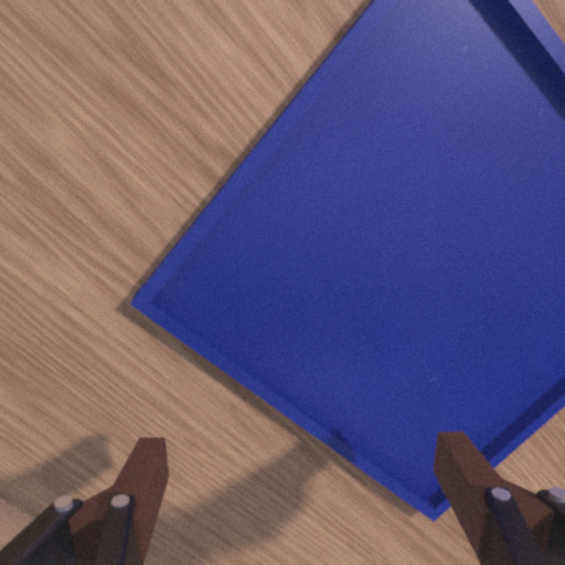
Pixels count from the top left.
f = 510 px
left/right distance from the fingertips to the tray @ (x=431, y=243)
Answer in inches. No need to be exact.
2in to the right

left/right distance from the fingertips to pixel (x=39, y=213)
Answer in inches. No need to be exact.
4in to the left

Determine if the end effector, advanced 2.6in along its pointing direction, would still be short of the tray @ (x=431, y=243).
no

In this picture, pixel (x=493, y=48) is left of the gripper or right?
right

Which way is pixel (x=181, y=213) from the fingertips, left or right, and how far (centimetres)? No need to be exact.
4cm to the left

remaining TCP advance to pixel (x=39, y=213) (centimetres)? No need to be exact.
3cm

